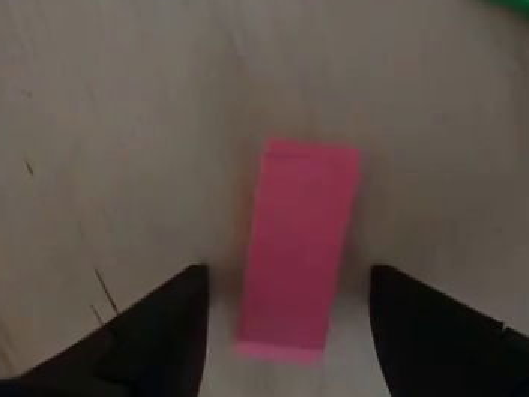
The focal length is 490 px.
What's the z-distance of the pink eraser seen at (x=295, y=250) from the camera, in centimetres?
10.2cm.
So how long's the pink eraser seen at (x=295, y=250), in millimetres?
48mm.
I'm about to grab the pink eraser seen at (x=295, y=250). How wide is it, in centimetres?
2.0cm.
